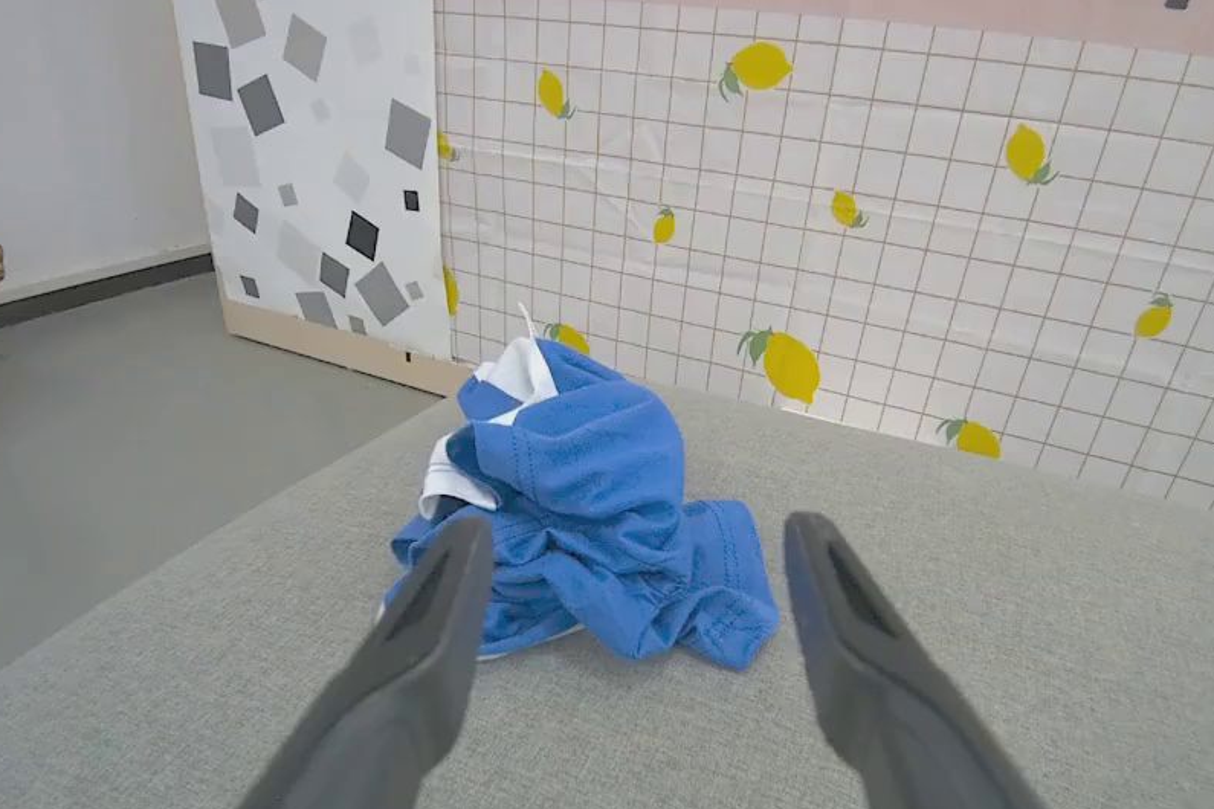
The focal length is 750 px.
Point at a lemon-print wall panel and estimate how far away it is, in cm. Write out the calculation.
Location: (1013, 238)
Edges: (959, 419), (1021, 38)
Size in pixels = √((1021 − 959)² + (419 − 38)²) = 386 px
Physical size ≈ 42.2 cm
Distance = focal length × physical size / size in pixels = 750 × 42.2 / 386 = 82.0 cm
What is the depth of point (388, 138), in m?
1.122
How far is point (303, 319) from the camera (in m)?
1.388
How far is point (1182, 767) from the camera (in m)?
0.258
